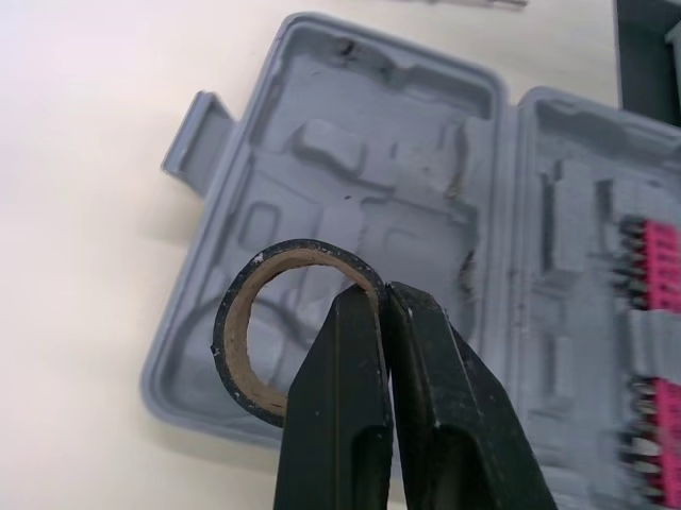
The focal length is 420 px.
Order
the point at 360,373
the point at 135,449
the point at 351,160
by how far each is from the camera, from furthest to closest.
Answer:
the point at 351,160 > the point at 135,449 > the point at 360,373

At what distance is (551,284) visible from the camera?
0.624 feet

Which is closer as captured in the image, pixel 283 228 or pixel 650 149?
pixel 283 228

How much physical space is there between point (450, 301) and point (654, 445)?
0.319ft

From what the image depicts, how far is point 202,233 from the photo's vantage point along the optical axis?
15.4cm

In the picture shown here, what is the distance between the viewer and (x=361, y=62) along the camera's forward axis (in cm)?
21.2

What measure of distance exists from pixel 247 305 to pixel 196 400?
7.0 centimetres

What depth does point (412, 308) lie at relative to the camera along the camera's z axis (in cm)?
7.9

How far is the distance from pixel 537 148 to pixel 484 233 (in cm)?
7.4

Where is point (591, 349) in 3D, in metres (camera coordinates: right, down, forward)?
(0.111, 0.043, 0.185)

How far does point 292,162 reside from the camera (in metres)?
0.186

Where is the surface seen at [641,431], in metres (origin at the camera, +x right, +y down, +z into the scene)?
(0.122, 0.073, 0.169)

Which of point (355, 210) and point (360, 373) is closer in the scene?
point (360, 373)

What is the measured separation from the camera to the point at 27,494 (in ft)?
0.441

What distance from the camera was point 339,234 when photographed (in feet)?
0.558

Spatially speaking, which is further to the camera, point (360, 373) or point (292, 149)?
point (292, 149)

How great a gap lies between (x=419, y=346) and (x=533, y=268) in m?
0.131

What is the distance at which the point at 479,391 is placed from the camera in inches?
2.49

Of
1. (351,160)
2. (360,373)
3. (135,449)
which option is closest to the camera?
(360,373)

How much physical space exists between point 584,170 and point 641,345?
3.52 inches

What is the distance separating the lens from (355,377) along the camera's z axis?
6.4cm

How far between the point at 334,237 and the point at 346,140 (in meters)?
0.046

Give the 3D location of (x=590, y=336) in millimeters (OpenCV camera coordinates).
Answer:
(111, 37, 187)
